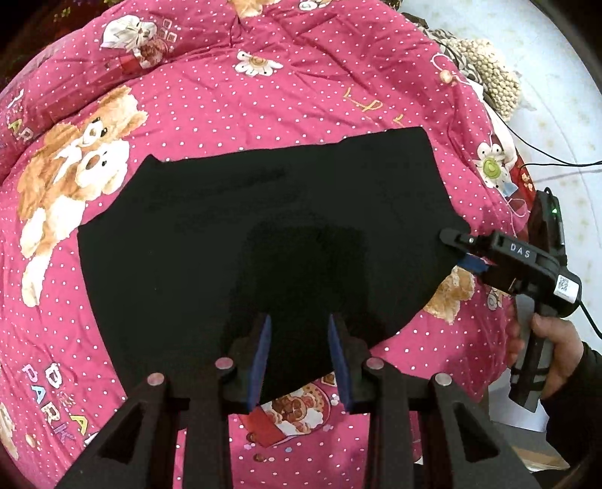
Input: Depth estimate for the pink bear-print quilt at pixel x=263, y=94, please.
Output: 22.3 cm
Input: how far away is the spot at x=285, y=399 from the camera in this shot
Output: 17.2 cm
Input: Say the depth of the spot at x=436, y=306.
Output: 20.7 cm
